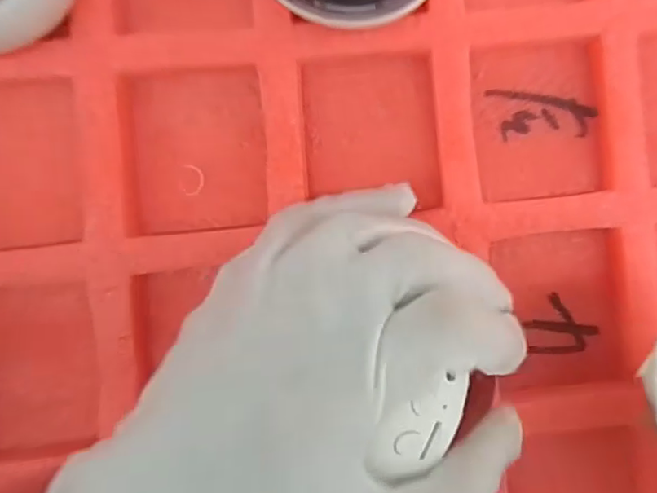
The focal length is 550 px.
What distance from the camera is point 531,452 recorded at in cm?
23.9

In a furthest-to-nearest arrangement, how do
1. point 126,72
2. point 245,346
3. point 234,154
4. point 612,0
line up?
point 234,154
point 126,72
point 612,0
point 245,346

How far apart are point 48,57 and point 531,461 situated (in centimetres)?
25.6

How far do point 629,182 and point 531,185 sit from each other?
1.55 inches

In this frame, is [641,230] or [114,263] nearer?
[641,230]

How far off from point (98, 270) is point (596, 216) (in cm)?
19.5

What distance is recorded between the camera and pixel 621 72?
20.1 centimetres

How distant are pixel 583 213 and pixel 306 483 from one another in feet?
0.460

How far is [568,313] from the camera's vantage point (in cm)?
22.6

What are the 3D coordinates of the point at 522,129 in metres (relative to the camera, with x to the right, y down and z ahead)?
(0.083, -0.050, 0.221)

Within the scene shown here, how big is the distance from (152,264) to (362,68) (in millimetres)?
116

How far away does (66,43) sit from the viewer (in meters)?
0.227

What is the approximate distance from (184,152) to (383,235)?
11.0cm

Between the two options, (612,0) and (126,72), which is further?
(126,72)

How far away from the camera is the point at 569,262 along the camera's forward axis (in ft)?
0.735

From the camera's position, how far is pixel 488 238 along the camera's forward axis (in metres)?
0.215

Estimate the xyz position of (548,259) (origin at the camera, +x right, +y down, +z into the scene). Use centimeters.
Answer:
(9.4, 0.5, 22.5)

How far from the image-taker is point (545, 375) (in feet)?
0.767

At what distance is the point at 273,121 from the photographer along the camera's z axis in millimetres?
222

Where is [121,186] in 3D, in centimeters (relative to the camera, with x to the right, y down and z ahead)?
(-7.9, -2.5, 23.2)

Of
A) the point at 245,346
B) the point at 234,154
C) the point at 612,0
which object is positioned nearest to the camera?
the point at 245,346

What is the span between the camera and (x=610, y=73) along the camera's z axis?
0.202m
